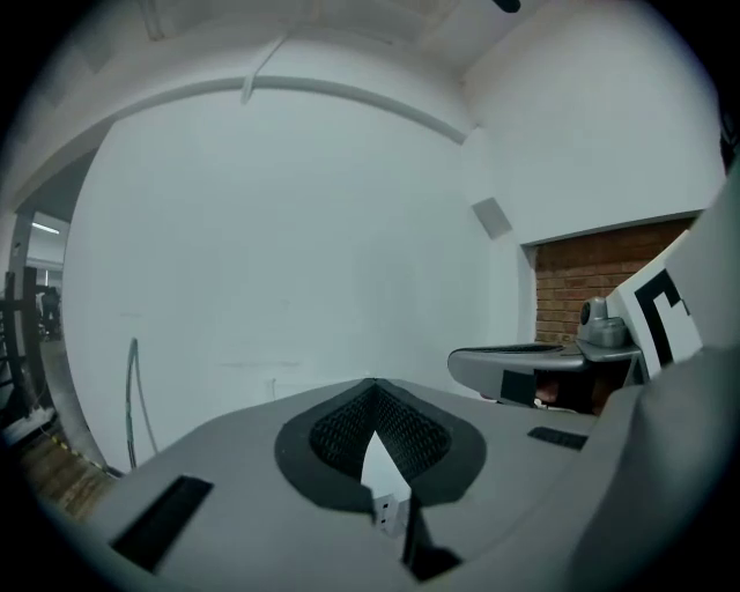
**Question:** Along the viewing direction, how far away is point 245,189 in meters? A rough figure will do.
**Answer:** 0.47

**Question:** Along the viewing direction, how far away is point 250,231 in meters? A rough figure will do.
**Answer:** 0.48

**Question:** Along the viewing direction, how far away is point 465,153 in meters? A rough figure will do.
**Answer:** 0.80

**Question:** Along the viewing direction, how far away is point 214,294 in meters? A rough figure will do.
**Answer:** 0.44

**Question:** Along the viewing direction, how far away is point 335,260 in meters? A rough figure will do.
**Answer:** 0.57

**Question:** Along the viewing direction, how far away is point 365,142 in meters? A rough figure will do.
**Answer:** 0.61

**Question:** I'd like the distance from the camera to point 280,261. Measure in meters. A rough figure will do.
**Answer:** 0.51

